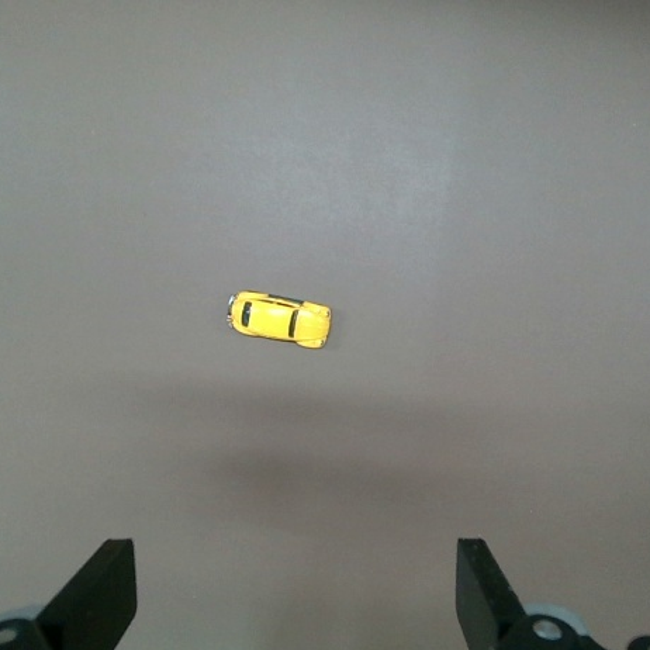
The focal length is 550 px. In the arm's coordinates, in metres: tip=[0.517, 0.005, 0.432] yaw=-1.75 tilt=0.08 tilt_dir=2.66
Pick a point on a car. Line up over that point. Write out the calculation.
Car: pixel (260, 315)
Going straight down, the gripper lands at: (332, 334)
Error right in the picture ≈ -0.073 m
Error up in the picture ≈ 0.025 m
Picture right, in the arm's axes = (cos(yaw), sin(yaw)) = (cos(-1.75), sin(-1.75)) = (-0.178, -0.984)
Picture up, in the arm's axes = (-sin(yaw), cos(yaw)) = (0.984, -0.178)
Move = error right × picture right + error up × picture up = -0.073 × (-0.178, -0.984) + 0.025 × (0.984, -0.178) = (0.038, 0.067) m
Target = tip + move = (0.517, 0.005) + (0.038, 0.067) = (0.555, 0.072) m
Distance to move = √(0.038² + 0.067²) = 0.077 m
Lined up before the move (within 0.02 m)? 0.077 ≥ 0.02, so no
